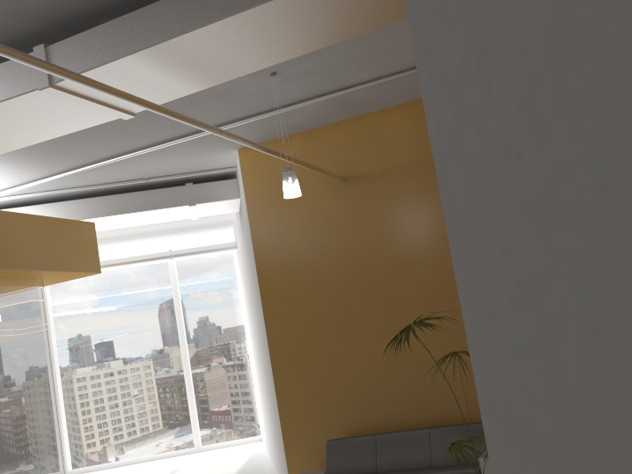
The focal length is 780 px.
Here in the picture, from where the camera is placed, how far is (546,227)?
1.30m

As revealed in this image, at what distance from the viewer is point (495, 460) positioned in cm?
172

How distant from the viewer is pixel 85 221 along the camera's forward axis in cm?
1100

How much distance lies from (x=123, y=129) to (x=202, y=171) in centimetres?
241

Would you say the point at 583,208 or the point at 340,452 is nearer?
the point at 583,208

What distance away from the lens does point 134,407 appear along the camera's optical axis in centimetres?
1719

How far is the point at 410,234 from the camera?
912 centimetres

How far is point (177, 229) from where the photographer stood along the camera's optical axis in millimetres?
14939

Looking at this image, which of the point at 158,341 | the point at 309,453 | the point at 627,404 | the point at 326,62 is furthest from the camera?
the point at 158,341

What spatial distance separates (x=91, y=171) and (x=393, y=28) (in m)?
4.74

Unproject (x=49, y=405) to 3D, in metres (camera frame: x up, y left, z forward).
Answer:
(-2.12, 3.35, 9.79)

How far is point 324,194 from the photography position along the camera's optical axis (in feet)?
31.5

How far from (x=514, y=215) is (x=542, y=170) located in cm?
16

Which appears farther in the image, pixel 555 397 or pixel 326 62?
pixel 326 62

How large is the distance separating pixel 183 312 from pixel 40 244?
8.26 metres

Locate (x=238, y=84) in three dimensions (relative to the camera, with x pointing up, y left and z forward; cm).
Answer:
(150, 76, 776)

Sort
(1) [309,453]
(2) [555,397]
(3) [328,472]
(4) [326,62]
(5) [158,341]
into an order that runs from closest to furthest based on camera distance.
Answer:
(2) [555,397]
(4) [326,62]
(3) [328,472]
(1) [309,453]
(5) [158,341]

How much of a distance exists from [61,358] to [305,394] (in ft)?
31.1

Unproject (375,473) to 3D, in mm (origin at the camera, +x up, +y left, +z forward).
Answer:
(-2614, -656, 8546)

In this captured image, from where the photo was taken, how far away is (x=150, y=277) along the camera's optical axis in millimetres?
17695

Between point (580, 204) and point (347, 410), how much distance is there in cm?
838

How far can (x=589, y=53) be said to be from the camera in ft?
3.56

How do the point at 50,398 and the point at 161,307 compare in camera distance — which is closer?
the point at 50,398
